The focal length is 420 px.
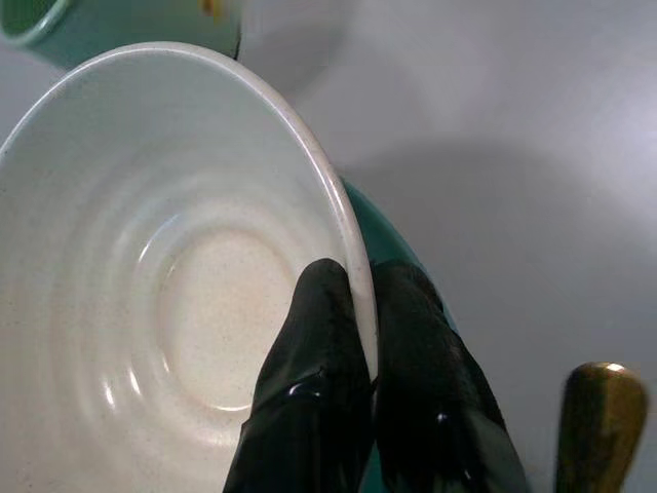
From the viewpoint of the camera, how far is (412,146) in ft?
0.62

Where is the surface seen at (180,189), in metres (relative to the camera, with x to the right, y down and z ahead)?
(-0.053, -0.019, 0.150)

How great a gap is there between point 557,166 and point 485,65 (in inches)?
2.16

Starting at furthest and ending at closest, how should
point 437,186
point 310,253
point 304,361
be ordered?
1. point 437,186
2. point 310,253
3. point 304,361

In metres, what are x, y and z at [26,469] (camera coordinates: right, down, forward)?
(-0.107, 0.080, 0.150)

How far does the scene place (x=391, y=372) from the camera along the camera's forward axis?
6.4 centimetres

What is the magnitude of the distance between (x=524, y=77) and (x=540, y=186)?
0.05 meters

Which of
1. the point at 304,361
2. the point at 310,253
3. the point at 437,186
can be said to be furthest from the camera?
the point at 437,186

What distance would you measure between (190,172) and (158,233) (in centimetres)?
3.1

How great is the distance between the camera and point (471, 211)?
17.2 cm

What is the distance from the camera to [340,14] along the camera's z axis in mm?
216

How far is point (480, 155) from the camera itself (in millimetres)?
175

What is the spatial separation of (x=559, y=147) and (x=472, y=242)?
49 mm

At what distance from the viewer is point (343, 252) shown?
7.7cm

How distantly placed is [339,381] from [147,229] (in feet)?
0.40

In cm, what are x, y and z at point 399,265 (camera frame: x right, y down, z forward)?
(1.5, 0.4, 8.4)

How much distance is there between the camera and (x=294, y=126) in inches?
3.28

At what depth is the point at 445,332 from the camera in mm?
68

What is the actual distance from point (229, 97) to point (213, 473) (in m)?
0.12

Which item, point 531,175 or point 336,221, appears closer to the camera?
point 336,221

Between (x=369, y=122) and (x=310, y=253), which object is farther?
(x=369, y=122)

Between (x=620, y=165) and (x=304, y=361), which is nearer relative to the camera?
(x=304, y=361)

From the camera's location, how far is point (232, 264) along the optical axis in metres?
0.15
